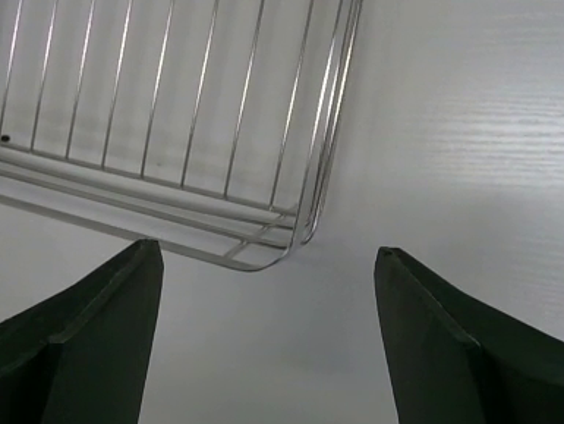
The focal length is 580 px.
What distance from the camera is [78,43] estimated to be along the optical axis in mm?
398

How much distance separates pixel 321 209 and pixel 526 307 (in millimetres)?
124

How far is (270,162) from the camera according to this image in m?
0.355

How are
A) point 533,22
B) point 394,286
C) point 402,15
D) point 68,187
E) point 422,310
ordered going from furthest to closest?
1. point 68,187
2. point 402,15
3. point 533,22
4. point 394,286
5. point 422,310

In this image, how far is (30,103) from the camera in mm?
414

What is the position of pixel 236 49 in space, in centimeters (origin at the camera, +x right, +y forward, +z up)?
(-2.9, 35.9, 10.3)

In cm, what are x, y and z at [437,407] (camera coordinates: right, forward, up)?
(2.5, 9.5, -3.1)

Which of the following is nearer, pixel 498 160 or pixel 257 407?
pixel 498 160

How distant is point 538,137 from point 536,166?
0.051 ft

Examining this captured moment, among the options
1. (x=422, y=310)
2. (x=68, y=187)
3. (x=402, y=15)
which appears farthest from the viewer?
(x=68, y=187)

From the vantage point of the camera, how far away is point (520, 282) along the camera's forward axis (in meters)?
0.311

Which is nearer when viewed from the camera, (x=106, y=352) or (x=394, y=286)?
(x=106, y=352)

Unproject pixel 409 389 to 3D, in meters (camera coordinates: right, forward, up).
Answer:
(0.025, 0.113, -0.034)

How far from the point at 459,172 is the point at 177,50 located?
19.4cm

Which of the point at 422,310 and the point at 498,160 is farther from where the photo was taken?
the point at 498,160

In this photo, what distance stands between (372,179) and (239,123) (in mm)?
90

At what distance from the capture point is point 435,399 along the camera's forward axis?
3.77 inches

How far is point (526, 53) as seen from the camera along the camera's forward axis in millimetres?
304

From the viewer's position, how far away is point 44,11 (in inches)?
16.04

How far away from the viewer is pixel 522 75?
305 millimetres

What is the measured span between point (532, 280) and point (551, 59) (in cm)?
11.7

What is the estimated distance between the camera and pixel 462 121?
1.039 ft

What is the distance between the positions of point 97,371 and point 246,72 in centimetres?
28.1
